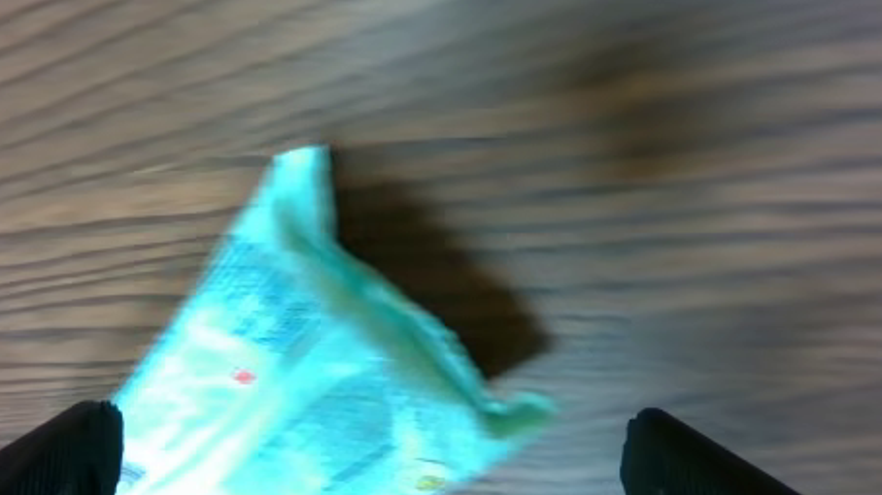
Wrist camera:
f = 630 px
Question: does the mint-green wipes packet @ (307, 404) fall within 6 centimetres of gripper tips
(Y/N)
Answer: Y

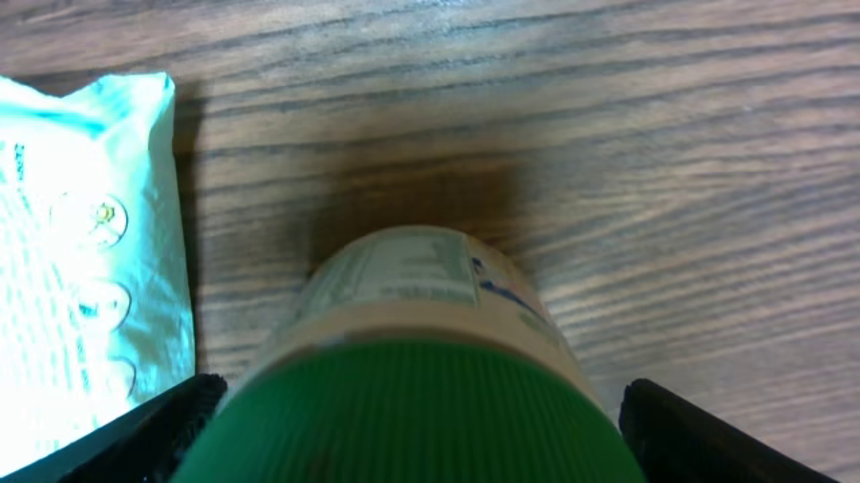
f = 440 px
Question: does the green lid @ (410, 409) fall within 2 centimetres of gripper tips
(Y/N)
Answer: N

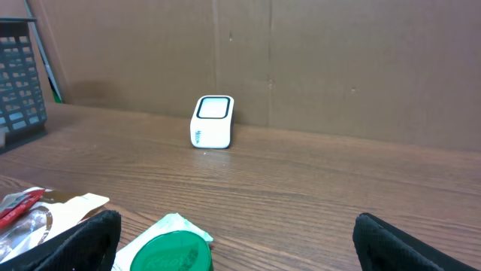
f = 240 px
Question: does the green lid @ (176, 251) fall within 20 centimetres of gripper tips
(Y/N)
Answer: Y

